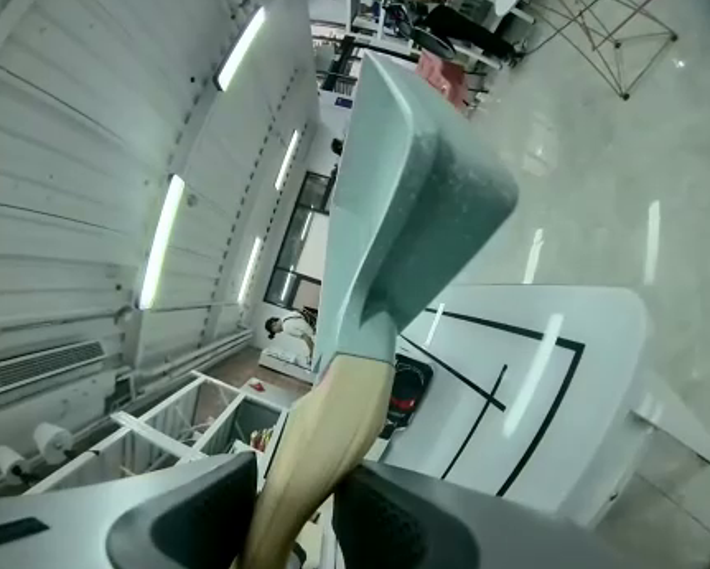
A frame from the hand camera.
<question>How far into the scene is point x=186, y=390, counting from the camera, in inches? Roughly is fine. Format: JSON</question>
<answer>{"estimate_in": 60}</answer>
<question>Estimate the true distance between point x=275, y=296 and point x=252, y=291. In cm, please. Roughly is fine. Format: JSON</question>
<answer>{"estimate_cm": 47}</answer>
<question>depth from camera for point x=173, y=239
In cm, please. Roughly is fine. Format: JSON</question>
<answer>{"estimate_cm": 230}</answer>
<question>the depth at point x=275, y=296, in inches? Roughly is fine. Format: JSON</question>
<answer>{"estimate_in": 173}</answer>
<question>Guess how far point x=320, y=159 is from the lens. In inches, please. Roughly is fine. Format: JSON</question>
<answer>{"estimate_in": 177}</answer>
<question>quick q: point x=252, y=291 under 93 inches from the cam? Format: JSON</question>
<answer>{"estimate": false}</answer>
